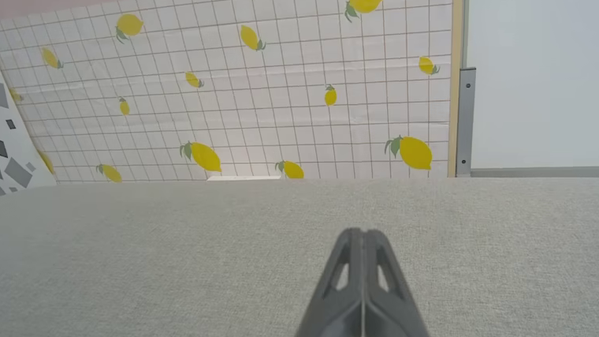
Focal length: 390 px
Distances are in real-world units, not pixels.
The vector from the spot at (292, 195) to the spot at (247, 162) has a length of 0.665 m.
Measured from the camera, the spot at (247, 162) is 1.125 m away.
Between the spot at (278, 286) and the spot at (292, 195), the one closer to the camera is the spot at (278, 286).
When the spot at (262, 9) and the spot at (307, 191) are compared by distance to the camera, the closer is the spot at (307, 191).
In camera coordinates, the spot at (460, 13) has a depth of 0.817 m.
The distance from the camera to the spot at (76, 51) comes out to 1.129 m.
